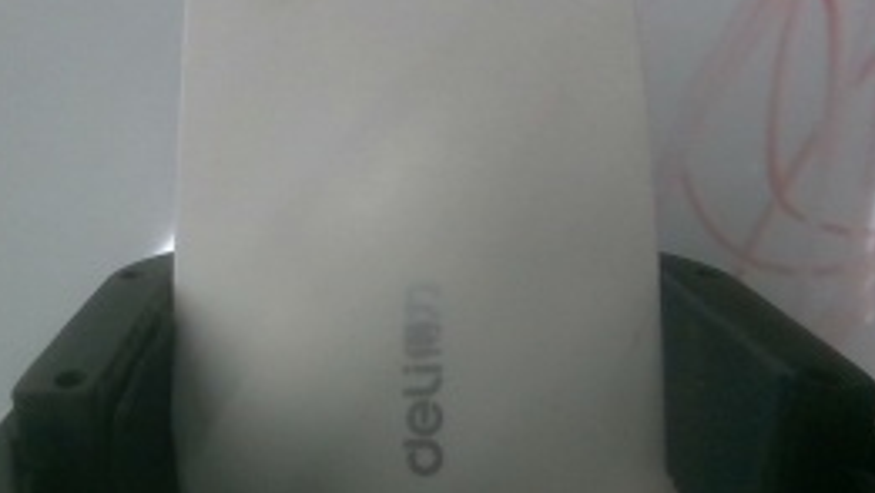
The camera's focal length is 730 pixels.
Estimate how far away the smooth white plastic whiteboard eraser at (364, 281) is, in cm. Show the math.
Actual size ~ 5.9 cm
Edges: (176, 281), (655, 281)
Size in the image = 655 - 176 = 479 px
Depth = focal length * actual size / size in the image = 730 * 5.9 / 479 = 9.0 cm
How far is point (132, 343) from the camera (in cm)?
7.7
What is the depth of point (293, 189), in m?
0.09
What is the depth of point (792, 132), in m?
0.12
